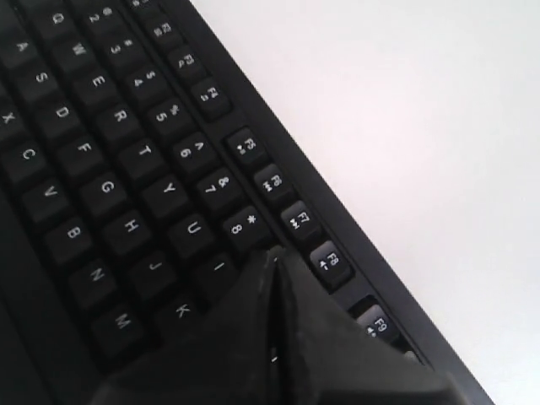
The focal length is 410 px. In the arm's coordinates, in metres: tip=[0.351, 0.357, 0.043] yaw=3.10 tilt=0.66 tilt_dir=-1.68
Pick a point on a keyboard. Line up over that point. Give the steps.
Keyboard: at (101, 153)
Going straight down, the gripper lands at: (266, 306)
Offset right in the picture ≈ -0.066 m
Offset up in the picture ≈ 0.058 m
Picture right, in the arm's axes = (cos(yaw), sin(yaw)) = (cos(3.10), sin(3.10)) = (-0.999, 0.042)
Picture up, in the arm's axes = (-sin(yaw), cos(yaw)) = (-0.042, -0.999)
Move = offset right * picture right + offset up * picture up = -0.066 * (-0.999, 0.042) + 0.058 * (-0.042, -0.999) = (0.063, -0.061) m
Target = tip + move = (0.351, 0.357) + (0.063, -0.061) = (0.414, 0.296) m
Distance to move = sqrt(0.063^2 + (-0.061)^2) = 0.088 m
Lined up before the move (within 0.02 m)? 0.088 >= 0.02, so no
